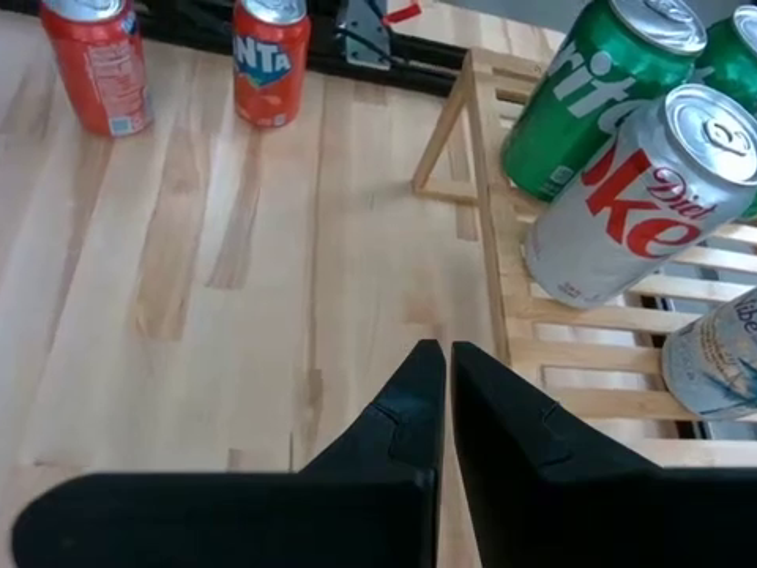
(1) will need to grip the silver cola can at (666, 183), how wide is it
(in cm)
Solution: 5.9 cm.
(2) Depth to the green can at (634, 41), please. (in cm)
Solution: 24.1 cm.
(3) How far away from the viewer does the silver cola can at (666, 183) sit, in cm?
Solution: 21.1 cm.
